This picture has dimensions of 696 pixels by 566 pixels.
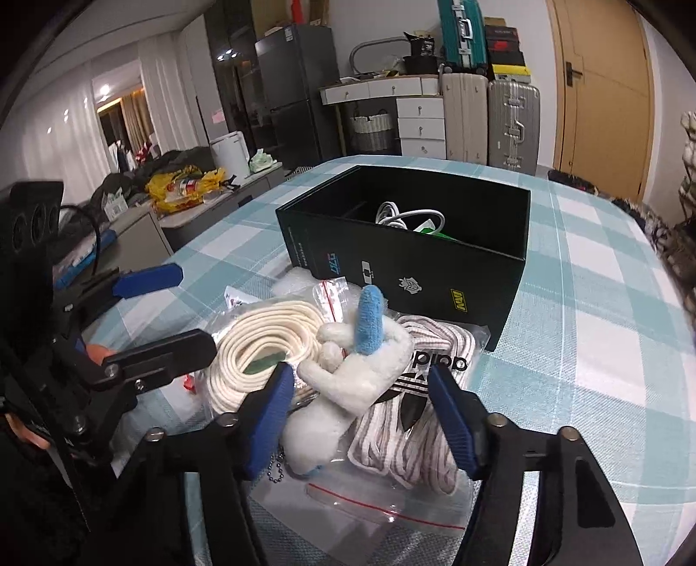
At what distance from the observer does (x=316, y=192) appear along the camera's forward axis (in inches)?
8.56

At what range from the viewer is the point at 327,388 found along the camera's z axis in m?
0.112

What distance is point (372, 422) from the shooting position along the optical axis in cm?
11.9

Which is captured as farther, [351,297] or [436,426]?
[351,297]

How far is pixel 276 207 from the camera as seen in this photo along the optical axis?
398 millimetres

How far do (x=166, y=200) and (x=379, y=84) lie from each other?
1.588 m

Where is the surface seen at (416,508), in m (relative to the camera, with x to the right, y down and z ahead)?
(0.027, 0.102, 0.101)

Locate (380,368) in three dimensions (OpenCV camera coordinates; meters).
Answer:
(0.009, 0.030, 0.117)

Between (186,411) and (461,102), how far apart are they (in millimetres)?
1949

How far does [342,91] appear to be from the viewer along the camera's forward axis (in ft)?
5.225

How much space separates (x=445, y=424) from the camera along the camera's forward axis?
0.088 m

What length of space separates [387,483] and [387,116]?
2189 mm

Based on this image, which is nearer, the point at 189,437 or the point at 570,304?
the point at 189,437

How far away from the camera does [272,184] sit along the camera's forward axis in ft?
3.437

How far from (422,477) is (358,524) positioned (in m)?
0.042

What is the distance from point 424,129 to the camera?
1568 mm

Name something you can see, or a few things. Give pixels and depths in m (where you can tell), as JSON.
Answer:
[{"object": "blue ear", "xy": [369, 323], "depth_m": 0.118}, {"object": "white cable", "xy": [409, 217]}, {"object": "black box", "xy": [405, 266], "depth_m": 0.159}, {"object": "bagged cream cord coil", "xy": [257, 344]}]

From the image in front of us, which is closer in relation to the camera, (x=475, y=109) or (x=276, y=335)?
(x=276, y=335)
